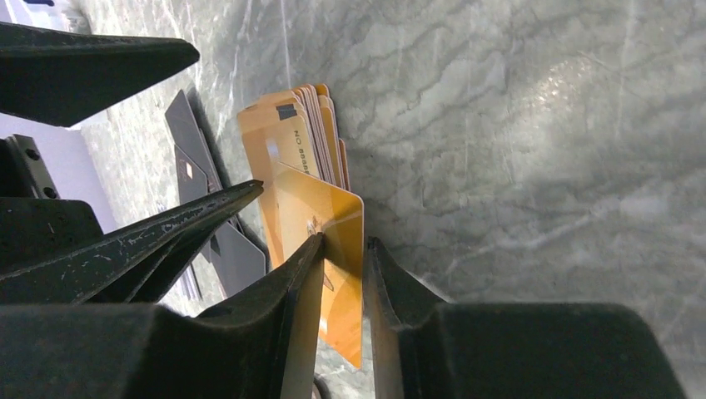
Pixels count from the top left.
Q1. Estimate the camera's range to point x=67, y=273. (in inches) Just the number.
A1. 4.3

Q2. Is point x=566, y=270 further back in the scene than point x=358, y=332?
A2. no

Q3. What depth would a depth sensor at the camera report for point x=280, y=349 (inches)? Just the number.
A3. 2.6

